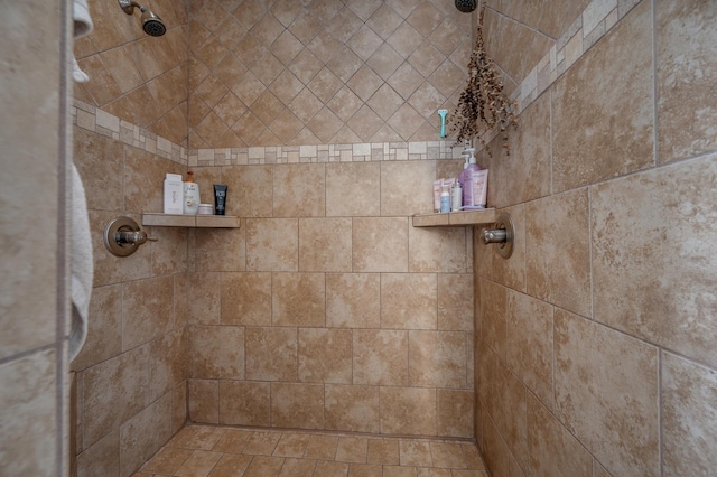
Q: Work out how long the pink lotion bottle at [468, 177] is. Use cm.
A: That's around 20.5 centimeters.
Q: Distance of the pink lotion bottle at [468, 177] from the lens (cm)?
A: 113.2 centimeters from the camera.
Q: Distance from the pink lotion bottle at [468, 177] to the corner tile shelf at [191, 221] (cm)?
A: I get 100.9 centimeters.
